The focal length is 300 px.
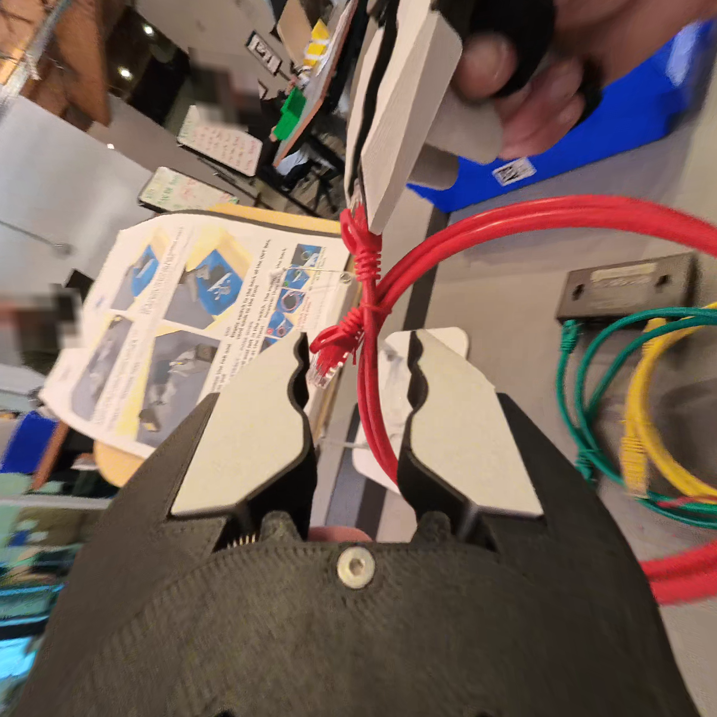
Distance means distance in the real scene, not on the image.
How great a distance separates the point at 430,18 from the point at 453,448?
12.8 cm

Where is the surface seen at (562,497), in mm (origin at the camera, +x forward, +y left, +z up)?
(63, -43, -29)

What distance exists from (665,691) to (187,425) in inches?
3.90

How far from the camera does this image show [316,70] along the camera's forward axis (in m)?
2.169

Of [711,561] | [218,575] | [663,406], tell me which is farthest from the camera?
[663,406]

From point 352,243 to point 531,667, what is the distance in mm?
124

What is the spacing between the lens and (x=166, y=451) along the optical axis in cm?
7.3

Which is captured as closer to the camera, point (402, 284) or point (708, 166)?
point (402, 284)

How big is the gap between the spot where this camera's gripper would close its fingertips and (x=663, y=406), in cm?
24.8

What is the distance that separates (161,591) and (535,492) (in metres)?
0.071

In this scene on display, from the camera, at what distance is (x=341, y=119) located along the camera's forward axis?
8.097 ft

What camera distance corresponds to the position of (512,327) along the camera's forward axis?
1.120ft

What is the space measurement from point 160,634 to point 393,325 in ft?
1.593

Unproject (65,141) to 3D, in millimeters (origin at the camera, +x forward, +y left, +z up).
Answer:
(3354, 3266, 2421)

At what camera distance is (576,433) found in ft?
0.817

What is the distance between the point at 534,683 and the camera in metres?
0.038

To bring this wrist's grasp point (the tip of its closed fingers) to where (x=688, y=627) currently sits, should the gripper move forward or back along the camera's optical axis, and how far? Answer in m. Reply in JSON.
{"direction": "forward", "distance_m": 0.043}

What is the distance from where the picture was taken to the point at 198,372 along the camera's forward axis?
32.5cm

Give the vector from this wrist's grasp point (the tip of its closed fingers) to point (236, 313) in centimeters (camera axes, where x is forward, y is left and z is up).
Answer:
(19.2, 13.6, 3.9)

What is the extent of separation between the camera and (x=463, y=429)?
0.079 metres

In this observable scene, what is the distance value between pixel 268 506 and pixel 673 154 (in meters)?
0.430

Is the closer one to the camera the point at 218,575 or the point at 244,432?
the point at 218,575

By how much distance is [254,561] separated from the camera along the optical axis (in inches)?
1.95

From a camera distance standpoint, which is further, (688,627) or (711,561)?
(688,627)

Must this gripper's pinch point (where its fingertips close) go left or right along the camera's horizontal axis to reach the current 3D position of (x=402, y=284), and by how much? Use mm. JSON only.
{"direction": "right", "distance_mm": 18}

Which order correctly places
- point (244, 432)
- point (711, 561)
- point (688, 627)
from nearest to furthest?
point (244, 432) → point (711, 561) → point (688, 627)

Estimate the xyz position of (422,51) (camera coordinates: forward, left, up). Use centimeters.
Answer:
(9.5, -2.0, 9.7)
